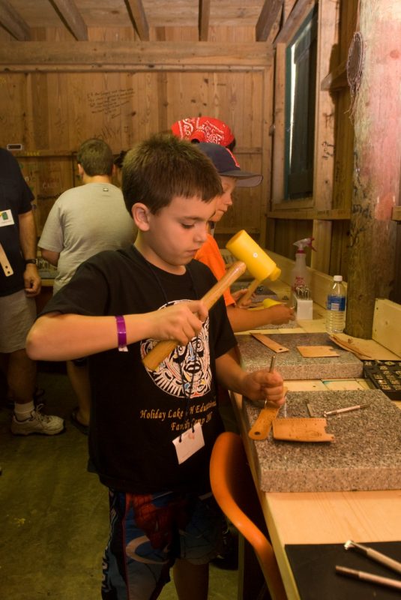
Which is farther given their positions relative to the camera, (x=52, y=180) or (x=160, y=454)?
(x=52, y=180)

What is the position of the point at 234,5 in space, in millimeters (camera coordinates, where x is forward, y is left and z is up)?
(4602, -351, 2996)

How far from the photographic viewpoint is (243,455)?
47.6 inches

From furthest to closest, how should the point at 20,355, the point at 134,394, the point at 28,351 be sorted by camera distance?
the point at 20,355, the point at 134,394, the point at 28,351

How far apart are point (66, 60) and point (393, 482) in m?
5.30

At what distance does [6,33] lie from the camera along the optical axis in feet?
16.4

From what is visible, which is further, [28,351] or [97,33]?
[97,33]

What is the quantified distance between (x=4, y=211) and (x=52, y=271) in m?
1.21

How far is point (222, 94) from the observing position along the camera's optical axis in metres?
4.99

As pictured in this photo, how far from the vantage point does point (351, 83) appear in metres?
1.87

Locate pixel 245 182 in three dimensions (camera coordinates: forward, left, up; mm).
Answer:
(2387, -238, 620)

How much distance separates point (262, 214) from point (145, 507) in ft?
14.1

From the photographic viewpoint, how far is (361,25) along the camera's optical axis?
1.73 m

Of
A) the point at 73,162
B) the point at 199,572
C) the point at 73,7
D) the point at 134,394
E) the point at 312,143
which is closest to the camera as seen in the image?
the point at 134,394

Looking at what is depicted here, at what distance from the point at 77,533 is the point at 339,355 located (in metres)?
1.57

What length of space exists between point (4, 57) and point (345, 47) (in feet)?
12.6

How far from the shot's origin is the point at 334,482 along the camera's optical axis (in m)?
0.86

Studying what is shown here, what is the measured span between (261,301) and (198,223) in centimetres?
150

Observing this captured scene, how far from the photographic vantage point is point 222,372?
141cm

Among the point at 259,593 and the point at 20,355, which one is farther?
the point at 20,355

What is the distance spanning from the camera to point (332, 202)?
294 cm

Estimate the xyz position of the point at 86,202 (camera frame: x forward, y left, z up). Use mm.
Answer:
(2832, 714, 608)

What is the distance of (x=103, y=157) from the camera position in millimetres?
2908
